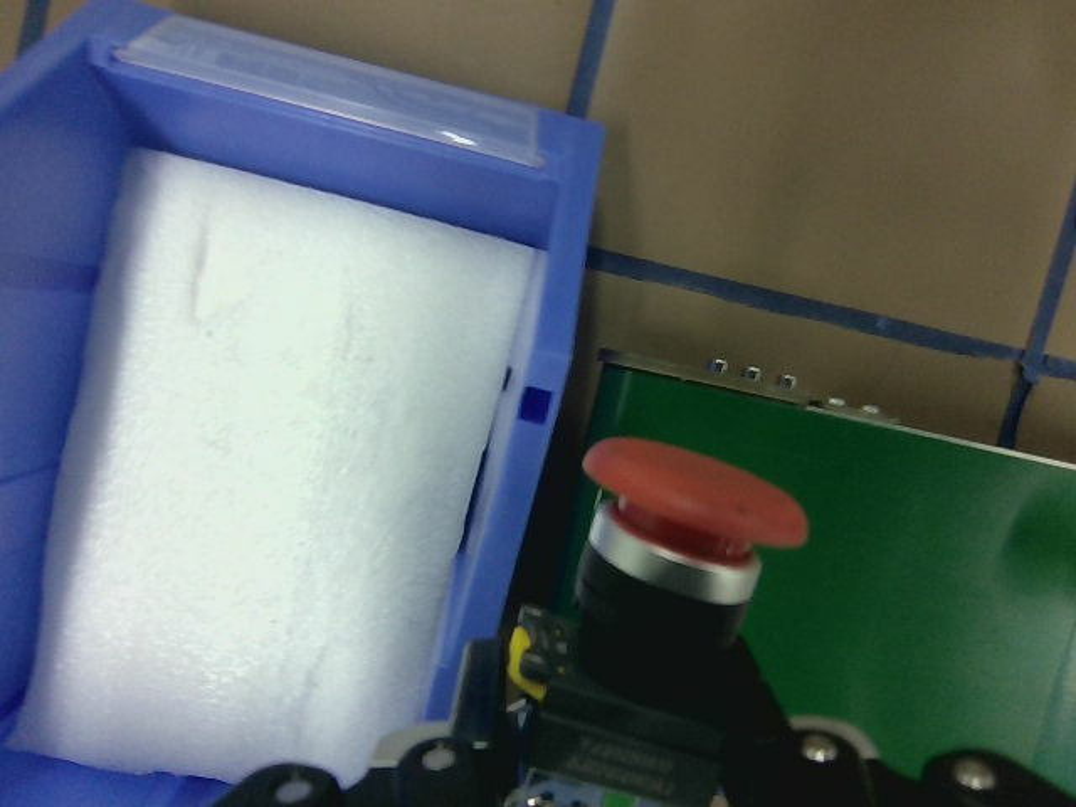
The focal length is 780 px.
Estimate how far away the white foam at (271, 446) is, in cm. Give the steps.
Physical span ≈ 25.4 cm
Endpoints: (190, 773), (334, 197)
Span in the image = √((334 − 190)² + (773 − 197)²) = 594 px
Distance from the camera = focal length × physical span / span in the image = 780 × 25.4 / 594 = 33.4 cm
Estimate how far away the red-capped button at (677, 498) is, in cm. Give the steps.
Physical span ≈ 4.4 cm
Endpoints: (584, 462), (797, 545)
Span in the image = √((797 − 584)² + (545 − 462)²) = 229 px
Distance from the camera = focal length × physical span / span in the image = 780 × 4.4 / 229 = 15.0 cm
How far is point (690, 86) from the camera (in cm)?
35.8
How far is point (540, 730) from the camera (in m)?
0.13
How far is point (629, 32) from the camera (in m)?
0.35
